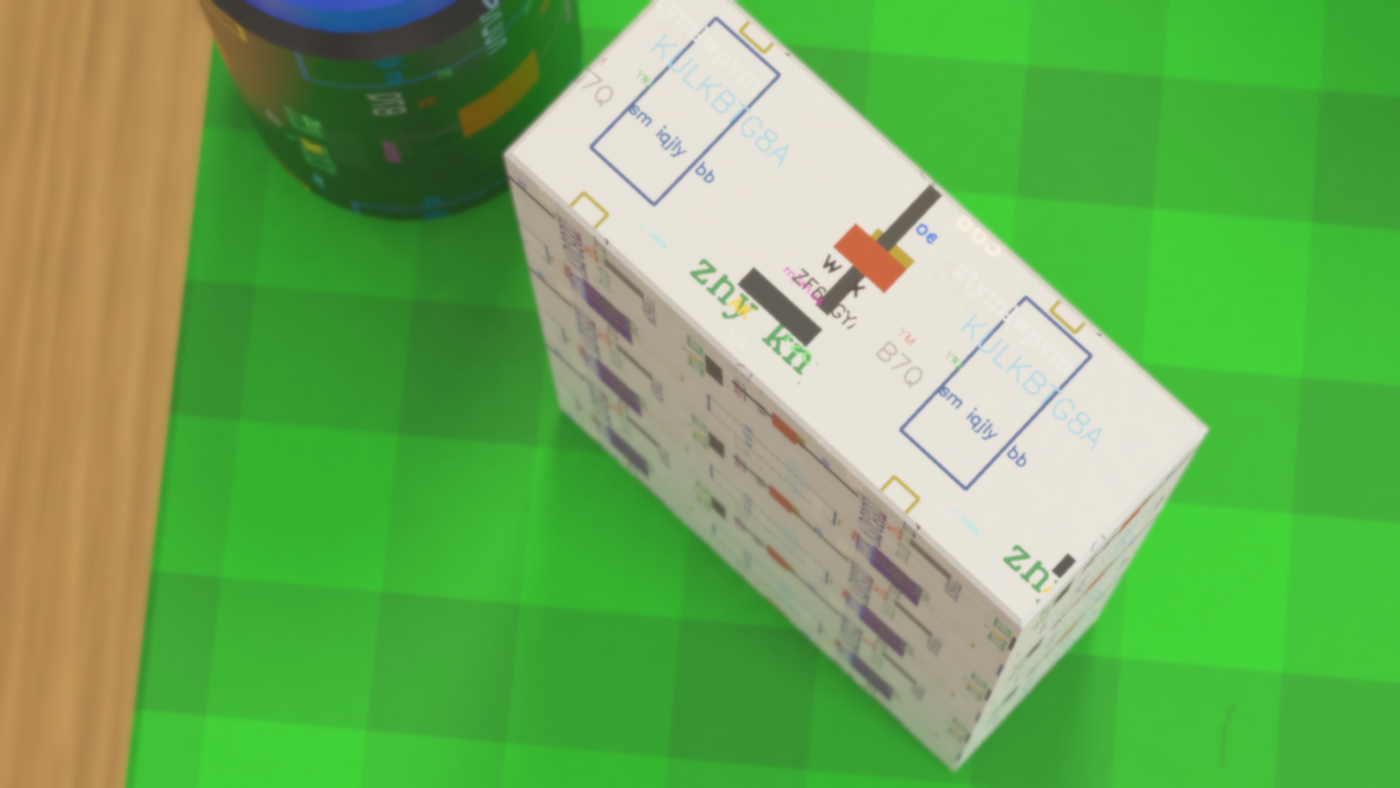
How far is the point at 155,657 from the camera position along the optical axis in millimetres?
718

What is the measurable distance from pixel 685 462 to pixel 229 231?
4.57 inches

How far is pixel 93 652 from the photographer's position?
154.2 cm

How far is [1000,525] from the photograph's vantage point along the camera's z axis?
54.1 centimetres

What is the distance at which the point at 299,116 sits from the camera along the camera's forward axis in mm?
668

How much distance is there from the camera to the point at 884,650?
2.153ft

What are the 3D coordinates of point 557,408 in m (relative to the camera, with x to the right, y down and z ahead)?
(-0.025, 0.003, 0.726)

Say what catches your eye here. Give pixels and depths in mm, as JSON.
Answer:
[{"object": "box", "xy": [835, 369], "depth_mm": 545}]

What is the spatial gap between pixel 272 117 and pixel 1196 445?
0.196 m

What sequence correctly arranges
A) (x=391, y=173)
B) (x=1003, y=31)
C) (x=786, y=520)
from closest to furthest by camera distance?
(x=786, y=520), (x=391, y=173), (x=1003, y=31)

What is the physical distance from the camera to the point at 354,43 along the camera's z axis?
0.624 m

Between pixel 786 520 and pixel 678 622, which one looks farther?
pixel 678 622

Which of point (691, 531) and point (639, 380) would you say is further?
point (691, 531)

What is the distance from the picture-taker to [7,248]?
1572 millimetres

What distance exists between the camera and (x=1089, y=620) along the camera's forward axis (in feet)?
2.292

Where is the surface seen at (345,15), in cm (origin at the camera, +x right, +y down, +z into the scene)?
(-5.2, -5.5, 61.1)

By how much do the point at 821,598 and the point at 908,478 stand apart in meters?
0.124

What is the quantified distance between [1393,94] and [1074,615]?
14.6 cm
